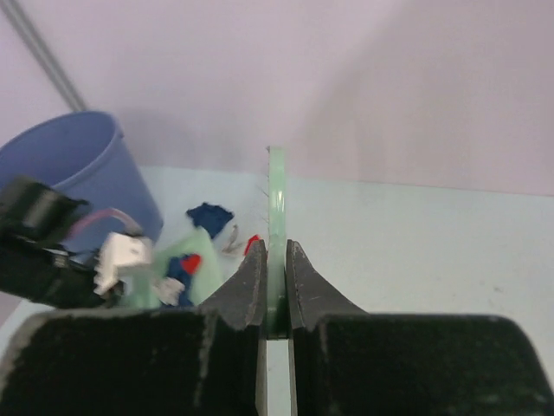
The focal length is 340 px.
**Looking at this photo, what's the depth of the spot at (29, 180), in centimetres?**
It's 36.3 cm away.

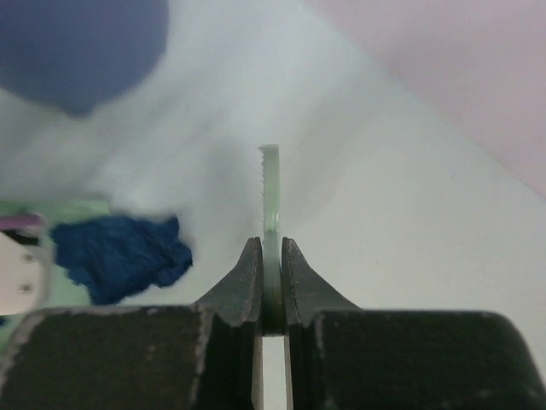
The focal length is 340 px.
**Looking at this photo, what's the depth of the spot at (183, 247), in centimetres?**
It's 35.2 cm away.

